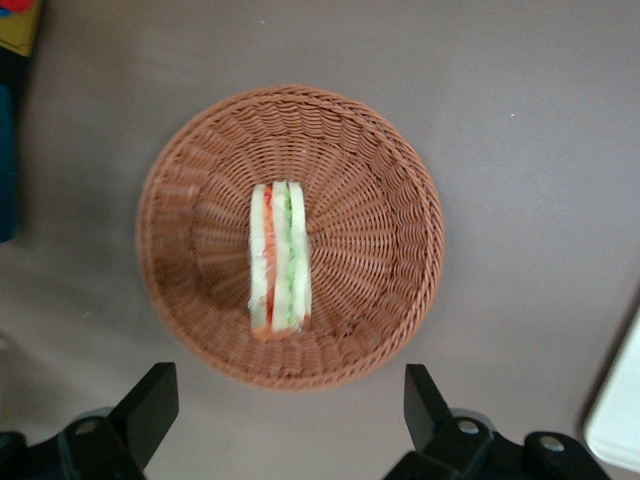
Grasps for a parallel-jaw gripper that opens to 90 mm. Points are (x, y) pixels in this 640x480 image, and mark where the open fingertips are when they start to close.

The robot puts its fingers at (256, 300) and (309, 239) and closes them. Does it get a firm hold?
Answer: No

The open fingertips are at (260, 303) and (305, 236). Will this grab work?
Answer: No

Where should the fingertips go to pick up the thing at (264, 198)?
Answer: [[241, 275], [323, 265]]

